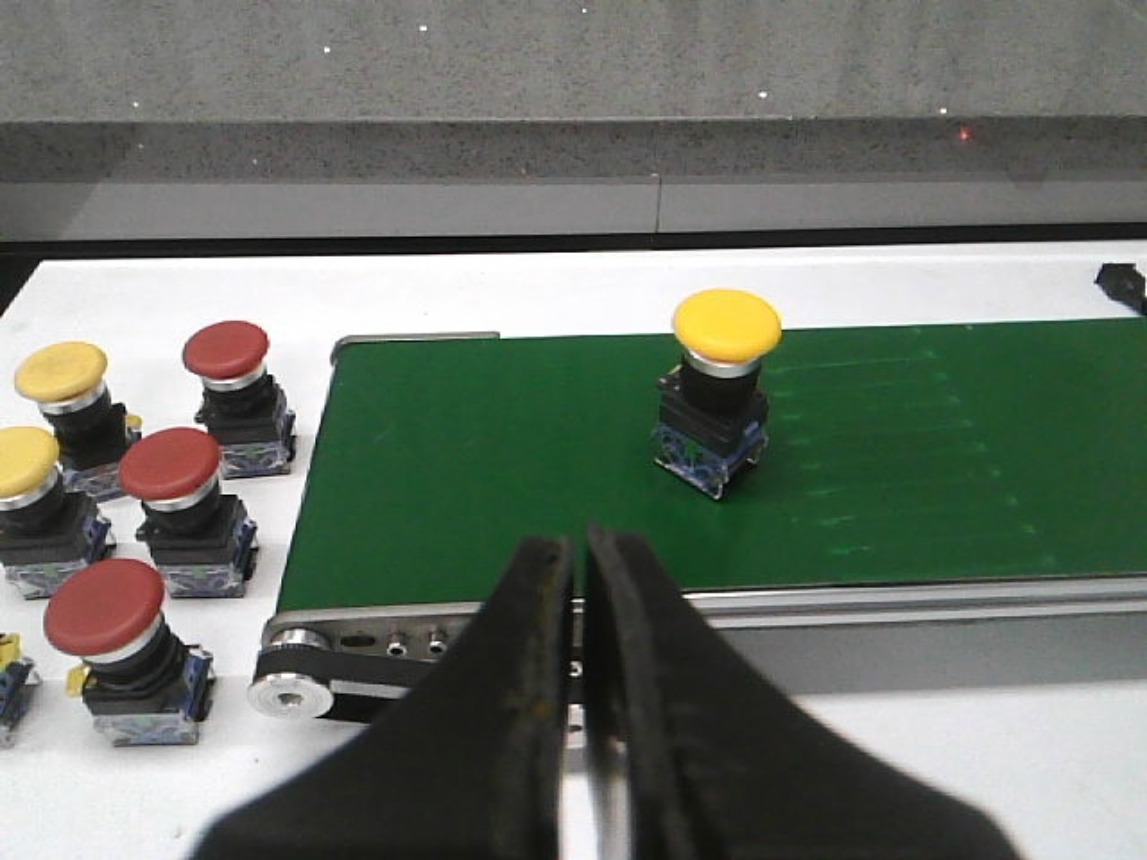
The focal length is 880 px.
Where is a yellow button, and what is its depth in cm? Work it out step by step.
Location: (730, 326)
Opposite edges: (674, 326), (780, 326)
Apparent size = 780 - 674 = 106 px
Physical size: about 3.6 cm
Depth = focal length * physical size / apparent size = 880 * 3.6 / 106 = 29.9 cm
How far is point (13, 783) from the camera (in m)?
0.330
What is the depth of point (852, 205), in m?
0.593
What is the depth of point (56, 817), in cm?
32.0
